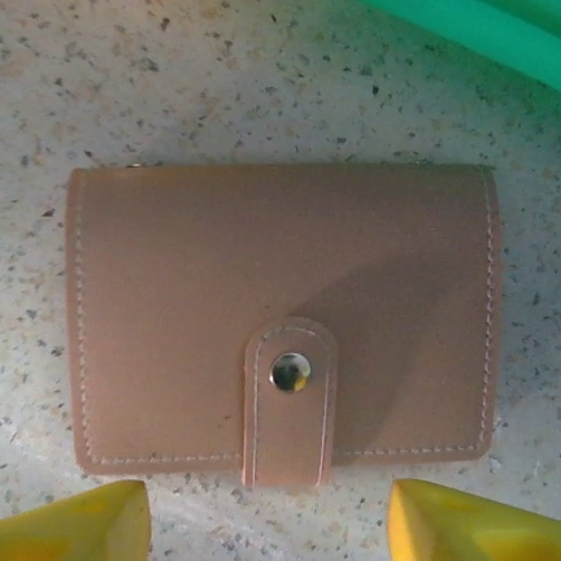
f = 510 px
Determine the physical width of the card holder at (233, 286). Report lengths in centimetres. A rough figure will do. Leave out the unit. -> 10
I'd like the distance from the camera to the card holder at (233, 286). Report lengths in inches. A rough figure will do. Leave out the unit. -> 5
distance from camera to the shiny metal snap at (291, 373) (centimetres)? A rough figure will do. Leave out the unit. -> 12
